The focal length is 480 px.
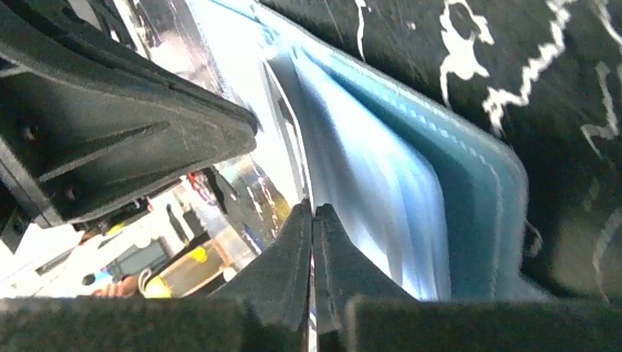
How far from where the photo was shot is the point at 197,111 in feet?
0.589

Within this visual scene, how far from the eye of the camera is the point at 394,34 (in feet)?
0.329

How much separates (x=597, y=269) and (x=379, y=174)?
52 millimetres

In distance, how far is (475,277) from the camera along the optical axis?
0.111 metres

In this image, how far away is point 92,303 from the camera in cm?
3.3

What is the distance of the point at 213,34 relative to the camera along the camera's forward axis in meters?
0.194

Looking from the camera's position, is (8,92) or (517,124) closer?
(517,124)

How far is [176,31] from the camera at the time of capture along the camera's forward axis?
0.266m

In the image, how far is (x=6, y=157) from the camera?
162 millimetres

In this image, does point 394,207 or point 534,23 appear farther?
point 394,207

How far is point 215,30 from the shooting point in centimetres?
18.8

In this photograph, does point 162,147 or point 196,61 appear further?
point 196,61

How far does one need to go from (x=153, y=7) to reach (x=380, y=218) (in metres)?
0.219

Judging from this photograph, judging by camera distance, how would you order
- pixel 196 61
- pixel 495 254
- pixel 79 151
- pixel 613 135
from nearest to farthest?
pixel 613 135 < pixel 495 254 < pixel 79 151 < pixel 196 61

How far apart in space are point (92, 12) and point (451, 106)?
0.404m

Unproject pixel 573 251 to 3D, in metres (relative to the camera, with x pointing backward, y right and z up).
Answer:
(-0.092, 0.051, -0.015)

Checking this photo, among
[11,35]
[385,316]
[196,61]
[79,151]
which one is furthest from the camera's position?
[196,61]

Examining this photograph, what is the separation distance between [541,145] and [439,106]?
0.071 feet

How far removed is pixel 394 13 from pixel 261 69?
2.88 inches

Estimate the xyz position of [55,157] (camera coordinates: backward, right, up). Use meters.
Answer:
(-0.177, -0.094, 0.007)

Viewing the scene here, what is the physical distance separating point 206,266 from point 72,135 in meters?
0.894

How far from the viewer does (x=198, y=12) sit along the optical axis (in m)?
0.196

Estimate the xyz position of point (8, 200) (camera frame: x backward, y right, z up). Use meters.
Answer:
(-0.175, -0.110, -0.009)
